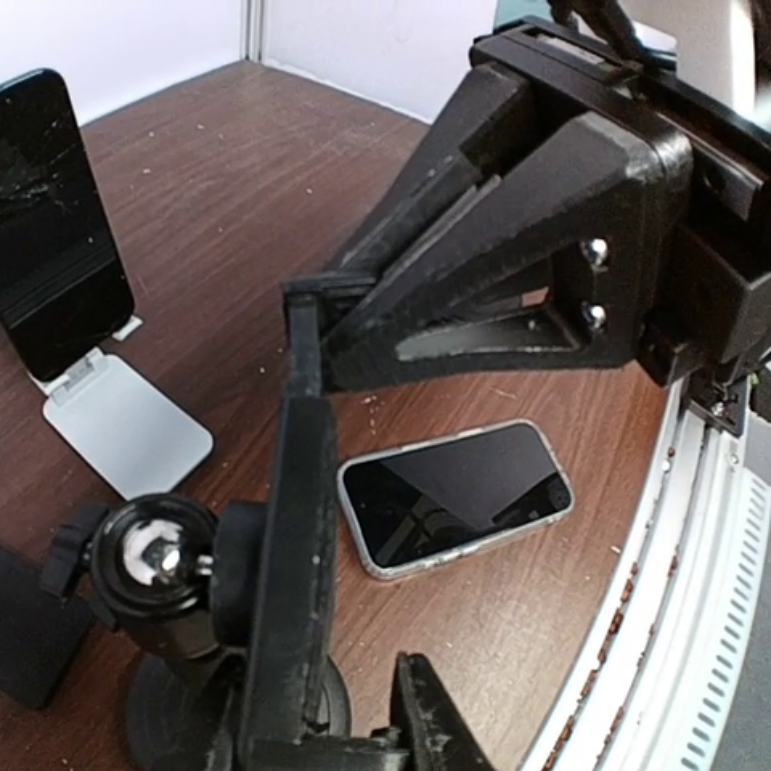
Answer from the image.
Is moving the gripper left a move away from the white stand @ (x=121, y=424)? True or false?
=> false
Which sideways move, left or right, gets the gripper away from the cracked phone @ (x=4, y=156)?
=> right
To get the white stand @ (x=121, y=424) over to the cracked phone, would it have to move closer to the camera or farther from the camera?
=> closer
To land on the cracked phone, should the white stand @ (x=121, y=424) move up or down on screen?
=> up
